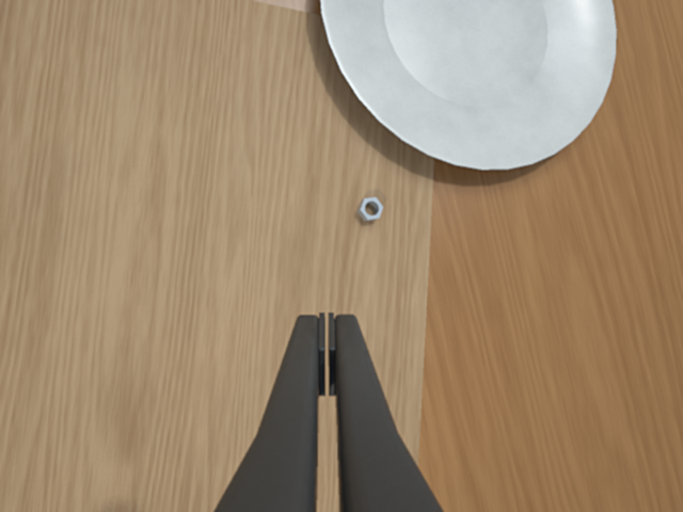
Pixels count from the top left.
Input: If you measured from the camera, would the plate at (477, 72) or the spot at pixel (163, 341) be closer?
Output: spot at pixel (163, 341)
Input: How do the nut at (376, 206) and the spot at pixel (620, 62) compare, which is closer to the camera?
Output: nut at (376, 206)
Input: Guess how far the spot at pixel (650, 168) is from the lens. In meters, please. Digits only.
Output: 0.426
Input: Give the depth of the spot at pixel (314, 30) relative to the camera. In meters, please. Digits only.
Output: 0.366
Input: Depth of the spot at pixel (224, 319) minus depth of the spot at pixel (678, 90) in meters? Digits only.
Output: -0.105
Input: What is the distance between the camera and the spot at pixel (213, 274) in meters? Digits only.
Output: 0.335
